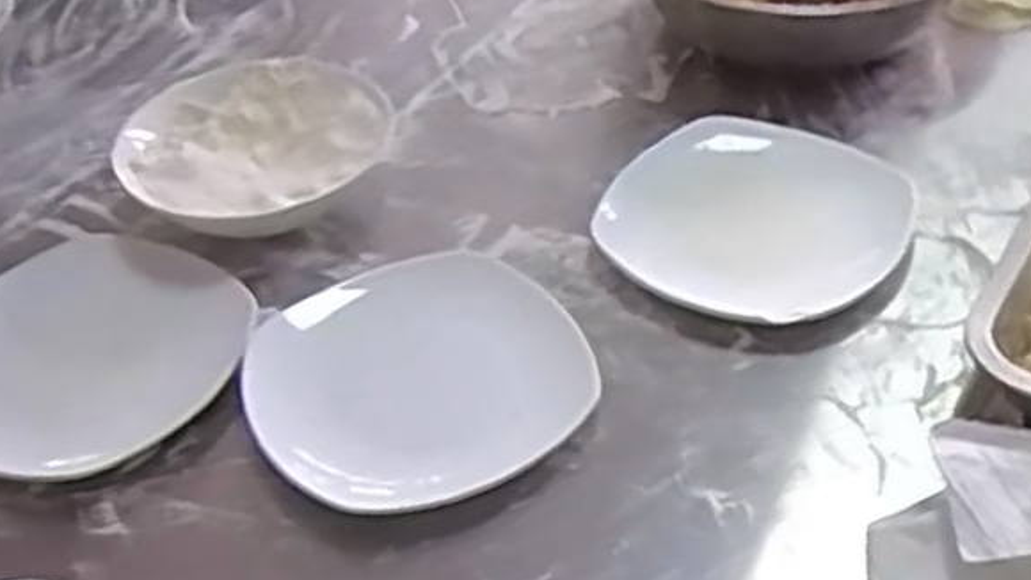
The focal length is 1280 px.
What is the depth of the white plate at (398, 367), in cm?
70.9
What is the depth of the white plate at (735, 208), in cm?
79.1
